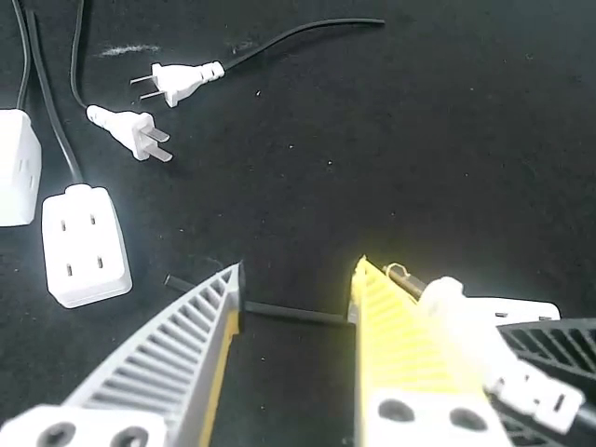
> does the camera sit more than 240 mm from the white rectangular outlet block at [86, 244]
No.
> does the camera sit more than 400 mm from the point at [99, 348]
No.
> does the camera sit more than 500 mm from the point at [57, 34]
No.
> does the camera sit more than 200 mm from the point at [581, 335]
No.
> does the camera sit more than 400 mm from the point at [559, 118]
No.
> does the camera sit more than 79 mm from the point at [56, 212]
Yes.
